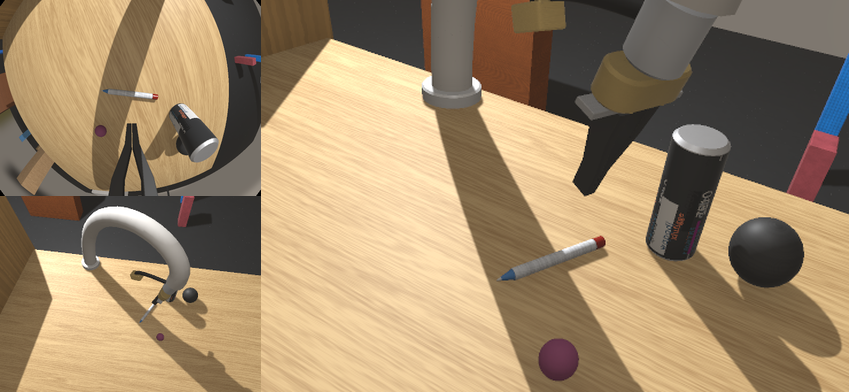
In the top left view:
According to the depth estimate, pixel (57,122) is 26.4 cm from the camera.
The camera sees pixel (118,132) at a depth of 25.6 cm.
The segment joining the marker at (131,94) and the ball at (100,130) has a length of 11.6 cm.
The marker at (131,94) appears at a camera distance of 20.4 cm.
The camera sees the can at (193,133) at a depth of 12.3 cm.
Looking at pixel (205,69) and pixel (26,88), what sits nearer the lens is pixel (205,69).
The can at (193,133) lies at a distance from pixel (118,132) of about 18.9 cm.
